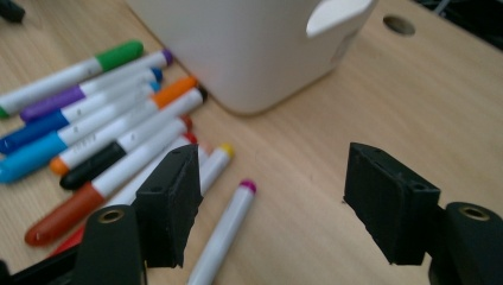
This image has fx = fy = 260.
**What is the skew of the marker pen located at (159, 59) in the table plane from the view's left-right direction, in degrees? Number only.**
44

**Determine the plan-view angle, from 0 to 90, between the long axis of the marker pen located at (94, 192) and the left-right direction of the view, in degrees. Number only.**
53

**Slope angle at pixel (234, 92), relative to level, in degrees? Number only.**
84

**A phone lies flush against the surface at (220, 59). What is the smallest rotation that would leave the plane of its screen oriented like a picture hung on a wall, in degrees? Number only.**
4

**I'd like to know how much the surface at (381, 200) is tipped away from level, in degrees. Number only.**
85

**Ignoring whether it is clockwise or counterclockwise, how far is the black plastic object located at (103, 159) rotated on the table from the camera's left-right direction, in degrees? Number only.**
49

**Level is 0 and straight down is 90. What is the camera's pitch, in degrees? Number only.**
58

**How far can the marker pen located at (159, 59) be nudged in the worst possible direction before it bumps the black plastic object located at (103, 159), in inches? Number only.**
2.2

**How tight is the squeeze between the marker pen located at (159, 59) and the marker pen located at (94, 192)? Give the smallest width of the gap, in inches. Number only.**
2.5

